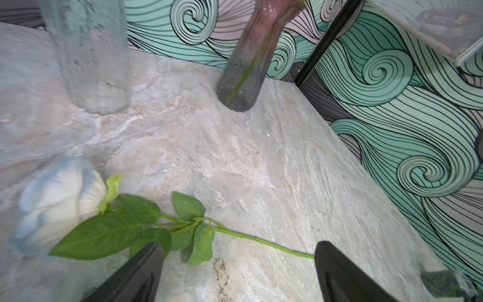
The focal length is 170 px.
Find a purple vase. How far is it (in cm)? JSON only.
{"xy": [240, 82], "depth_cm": 37.1}
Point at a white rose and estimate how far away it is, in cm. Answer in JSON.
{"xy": [61, 198], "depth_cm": 13.2}
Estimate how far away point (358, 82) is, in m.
0.567
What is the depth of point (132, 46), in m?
0.408
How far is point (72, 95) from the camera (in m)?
0.238
